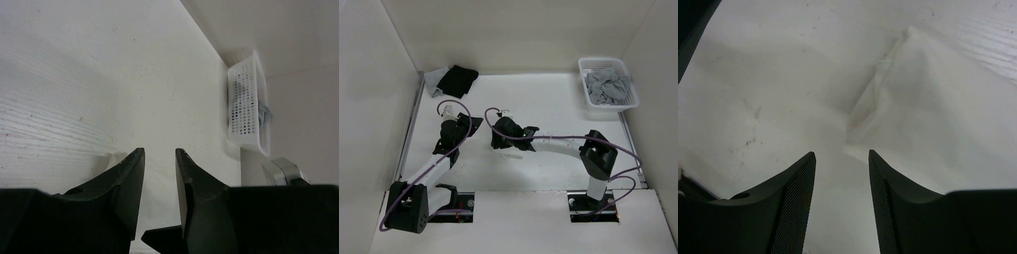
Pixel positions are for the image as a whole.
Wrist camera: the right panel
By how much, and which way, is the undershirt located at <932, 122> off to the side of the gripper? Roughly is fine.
Something like 82 millimeters right.
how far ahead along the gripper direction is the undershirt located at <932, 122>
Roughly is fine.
Still 45 millimeters.
